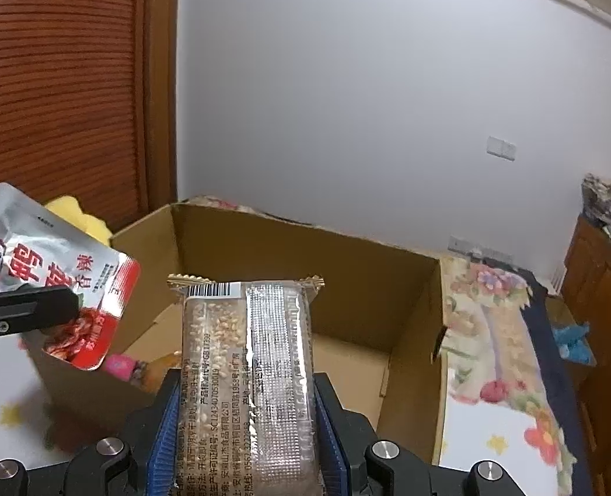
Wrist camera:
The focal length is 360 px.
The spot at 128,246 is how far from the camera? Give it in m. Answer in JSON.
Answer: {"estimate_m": 0.33}
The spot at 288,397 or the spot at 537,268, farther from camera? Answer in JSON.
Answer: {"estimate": "spot at 537,268"}
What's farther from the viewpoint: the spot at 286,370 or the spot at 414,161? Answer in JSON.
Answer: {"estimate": "spot at 414,161"}
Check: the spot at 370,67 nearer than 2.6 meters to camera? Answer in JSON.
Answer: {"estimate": true}
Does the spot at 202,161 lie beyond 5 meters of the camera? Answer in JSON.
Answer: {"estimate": false}
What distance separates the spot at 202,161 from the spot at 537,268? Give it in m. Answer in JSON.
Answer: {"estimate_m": 2.21}
